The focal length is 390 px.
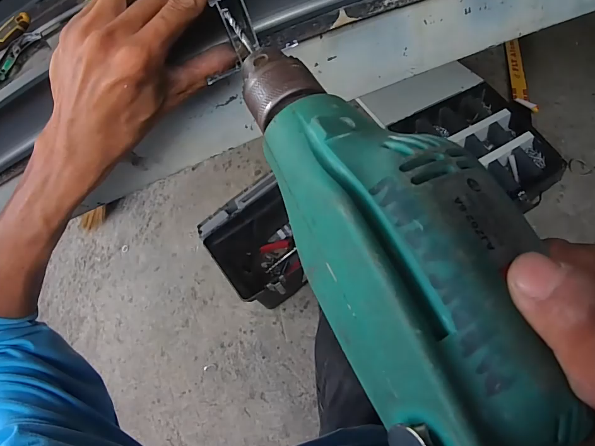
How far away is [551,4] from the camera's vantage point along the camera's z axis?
276 millimetres

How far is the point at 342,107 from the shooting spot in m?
0.126

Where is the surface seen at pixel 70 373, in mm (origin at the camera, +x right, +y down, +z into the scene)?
(-187, 135, 270)

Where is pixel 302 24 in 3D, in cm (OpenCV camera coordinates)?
(0.4, -13.1, 23.4)

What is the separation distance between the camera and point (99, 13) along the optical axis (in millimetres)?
164

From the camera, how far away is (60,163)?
0.649 feet

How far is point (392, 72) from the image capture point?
11.63 inches

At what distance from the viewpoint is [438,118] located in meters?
1.057

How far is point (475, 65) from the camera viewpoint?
120.6 centimetres

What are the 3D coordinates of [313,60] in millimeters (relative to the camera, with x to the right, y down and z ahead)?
(13, -118, 266)

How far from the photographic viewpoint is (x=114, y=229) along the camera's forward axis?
1.214 m

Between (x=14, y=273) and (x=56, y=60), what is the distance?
0.518 feet

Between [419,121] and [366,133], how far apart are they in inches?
39.54

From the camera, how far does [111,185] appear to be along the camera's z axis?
0.300 metres

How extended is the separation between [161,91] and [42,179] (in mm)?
98
